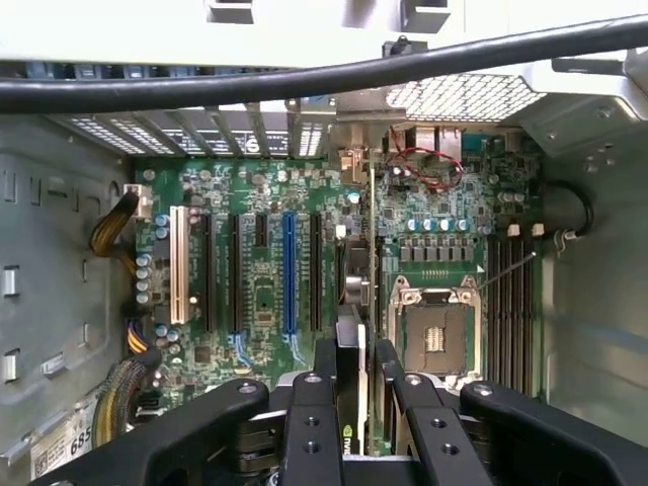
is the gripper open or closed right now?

it's nearly closed, with its jaws around a thin upright card.

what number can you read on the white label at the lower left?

685, printed in dark digits

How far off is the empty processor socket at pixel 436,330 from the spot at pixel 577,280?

10.7 cm

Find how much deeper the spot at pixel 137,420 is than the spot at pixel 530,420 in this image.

20.0 cm

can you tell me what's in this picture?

a black robot gripper is reaching into an open metal computer case, with its jaws around a card standing up from a green motherboard.

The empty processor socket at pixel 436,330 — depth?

31.6 cm

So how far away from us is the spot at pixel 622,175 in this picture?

24.4 cm

